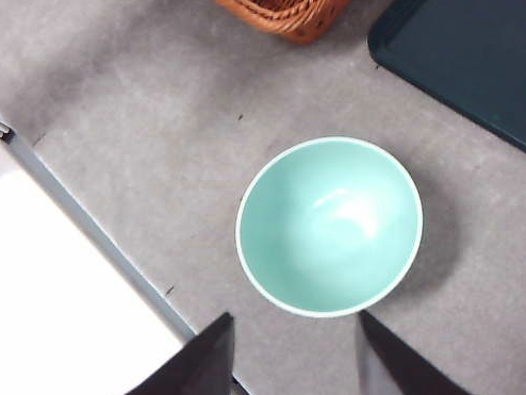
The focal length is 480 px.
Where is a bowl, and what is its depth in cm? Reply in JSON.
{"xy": [329, 226], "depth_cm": 35.7}
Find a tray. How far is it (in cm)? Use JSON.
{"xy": [519, 54], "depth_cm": 35.9}
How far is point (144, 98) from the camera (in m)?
0.45
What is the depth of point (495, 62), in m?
0.36
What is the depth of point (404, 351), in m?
0.10
